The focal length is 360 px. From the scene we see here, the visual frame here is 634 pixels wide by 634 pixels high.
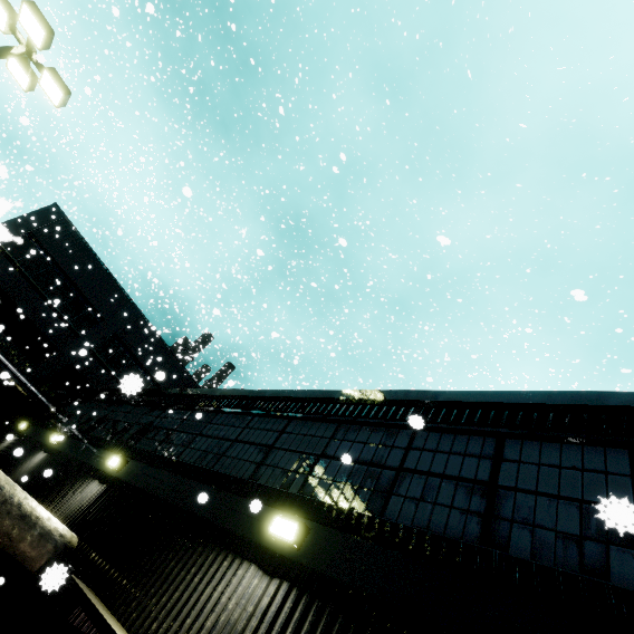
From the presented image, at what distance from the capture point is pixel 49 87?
8888 mm

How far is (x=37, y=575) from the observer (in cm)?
628

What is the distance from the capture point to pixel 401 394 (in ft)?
18.6

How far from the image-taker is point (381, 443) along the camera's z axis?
5429 millimetres

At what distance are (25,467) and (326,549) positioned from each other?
12.9 meters

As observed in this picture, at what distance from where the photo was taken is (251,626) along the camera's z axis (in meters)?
3.96

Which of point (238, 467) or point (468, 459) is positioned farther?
point (238, 467)

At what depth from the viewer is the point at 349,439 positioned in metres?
5.84

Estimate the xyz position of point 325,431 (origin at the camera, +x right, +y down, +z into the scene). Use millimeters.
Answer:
(151, 1995, 6307)

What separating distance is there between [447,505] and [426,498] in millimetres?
257

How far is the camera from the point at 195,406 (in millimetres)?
9654

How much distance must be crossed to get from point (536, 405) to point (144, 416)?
34.9 feet

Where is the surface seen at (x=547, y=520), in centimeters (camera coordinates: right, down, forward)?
(226, 199, 352)

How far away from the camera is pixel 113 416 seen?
12.6 m

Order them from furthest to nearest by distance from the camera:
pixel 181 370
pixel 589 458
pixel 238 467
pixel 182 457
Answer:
1. pixel 181 370
2. pixel 182 457
3. pixel 238 467
4. pixel 589 458

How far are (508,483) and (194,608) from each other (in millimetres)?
4047

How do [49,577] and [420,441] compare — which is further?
[420,441]

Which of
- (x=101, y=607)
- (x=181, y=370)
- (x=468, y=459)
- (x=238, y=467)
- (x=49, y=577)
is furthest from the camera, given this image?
(x=181, y=370)

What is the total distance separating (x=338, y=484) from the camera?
518cm

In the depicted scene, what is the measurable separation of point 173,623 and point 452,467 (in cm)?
392

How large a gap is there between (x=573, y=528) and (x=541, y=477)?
57 cm

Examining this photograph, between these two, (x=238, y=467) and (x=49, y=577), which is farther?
(x=238, y=467)

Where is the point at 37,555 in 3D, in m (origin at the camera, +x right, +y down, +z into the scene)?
(-4.80, 4.08, 6.29)
